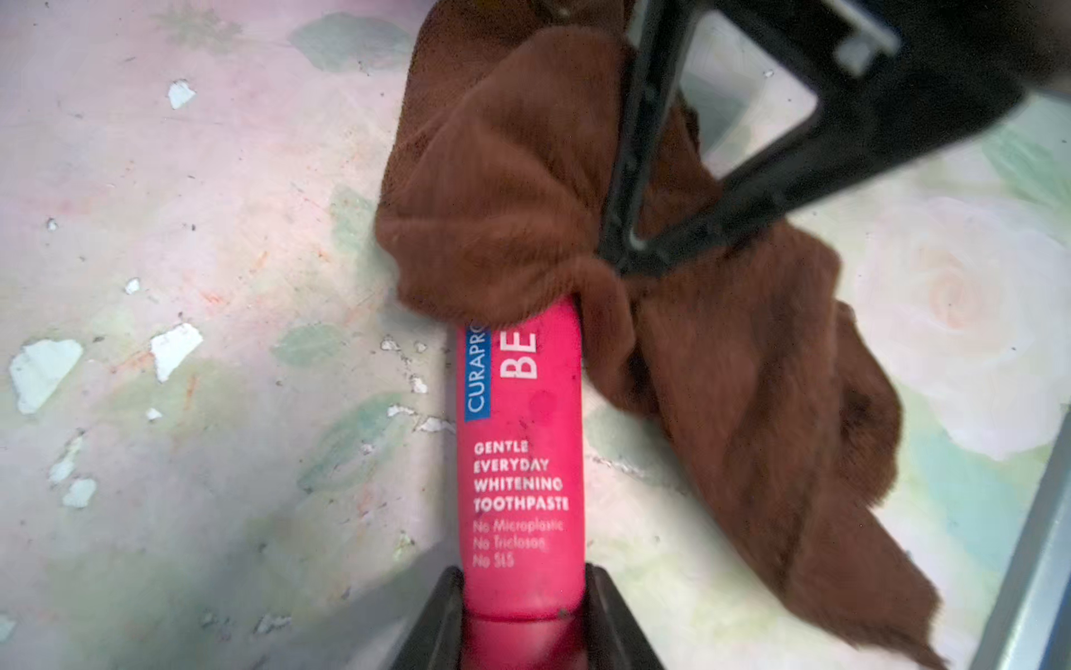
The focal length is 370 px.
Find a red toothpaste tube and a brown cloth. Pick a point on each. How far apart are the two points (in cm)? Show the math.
Red toothpaste tube: at (519, 366), depth ≈ 8.9 cm
Brown cloth: at (727, 347), depth ≈ 10.3 cm
Difference across the image ≈ 5.7 cm
Depth difference = 10.3 - 8.9 = 1.4 cm
Distance = √(difference across the image² + depth difference²) = √(5.7² + 1.4²) = 5.9 cm
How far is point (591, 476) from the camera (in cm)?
10.7
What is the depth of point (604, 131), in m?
0.09
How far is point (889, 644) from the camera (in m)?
0.10
